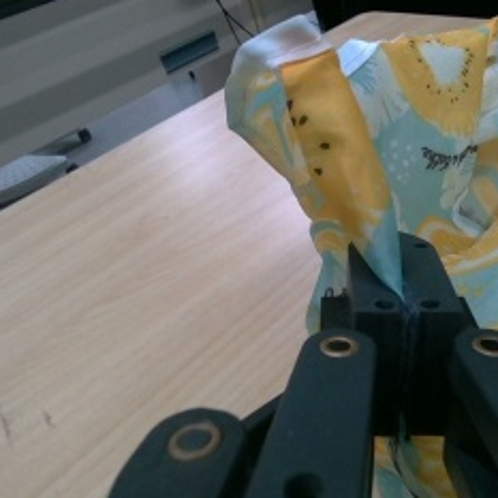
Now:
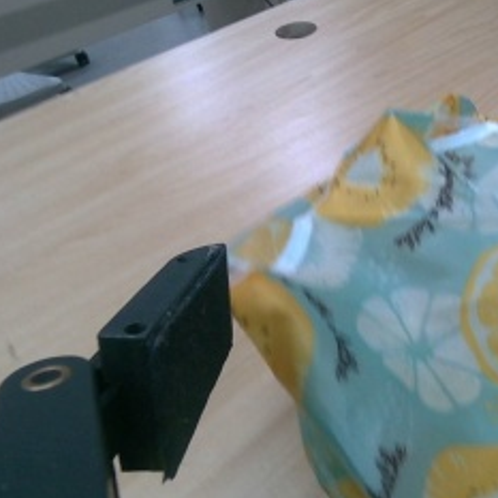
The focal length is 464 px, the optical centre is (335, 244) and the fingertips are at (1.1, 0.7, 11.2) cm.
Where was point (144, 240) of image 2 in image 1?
[164, 298]
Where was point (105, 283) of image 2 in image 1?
[132, 343]
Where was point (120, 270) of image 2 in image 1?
[145, 329]
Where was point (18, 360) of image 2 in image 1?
[54, 427]
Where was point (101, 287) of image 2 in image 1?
[128, 347]
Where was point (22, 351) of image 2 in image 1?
[57, 419]
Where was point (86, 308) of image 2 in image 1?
[116, 369]
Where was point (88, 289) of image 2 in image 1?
[116, 351]
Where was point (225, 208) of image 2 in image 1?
[239, 259]
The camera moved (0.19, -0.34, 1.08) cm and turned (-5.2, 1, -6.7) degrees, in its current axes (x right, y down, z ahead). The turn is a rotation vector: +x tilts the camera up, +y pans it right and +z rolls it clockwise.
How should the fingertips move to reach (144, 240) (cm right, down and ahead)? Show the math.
In image 1: (164, 298)
Lens distortion: small
Corrected for the turn = (164, 298) rotated by (5.2, -1, 6.7) degrees = (153, 235)
Disparity in x = 153 - 144 = 9 px, too small to triangulate
Depth by eye ≈ 31.2 cm
Right of the camera = (x - centre x) · depth / focal length = (144 - 335) · 31.2 / 464 = -12.8 cm
Down from the camera = (y - centre y) · depth / focal length = (240 - 244) · 31.2 / 464 = -0.3 cm
From the fingertips = (right, down, depth) - fingertips = (-12.8, -0.3, 31.2) - (1.1, 0.7, 11.2) = (-13.9, -1.0, 20.0) cm
Would closing now pinch that exact spot? no
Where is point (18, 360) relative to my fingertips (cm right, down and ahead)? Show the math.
In image 1: (54, 427)
Lens distortion: small
Corrected for the turn = (54, 427) rotated by (5.2, -1, 6.7) degrees = (34, 348)
Disparity in x = 34 - 18 = 16 px
Pixels from centre = 34 - 335 = -301 px
Depth = (focal length · move right - pixels from centre · move ahead) / disparity = (464 · 0.19 - (-301) · 1.08) / 16 = (88.16 - (-325.08)) / 16 = 413.24 / 16 = 25.8 cm
Right of the camera ≈ -17.9 cm
Down from the camera ≈ 6.5 cm
From the fingertips = (right, down, depth) - fingertips = (-17.9, 6.5, 25.8) - (1.1, 0.7, 11.2) = (-19.0, 5.8, 14.6) cm
Would closing now pinch that exact spot? no
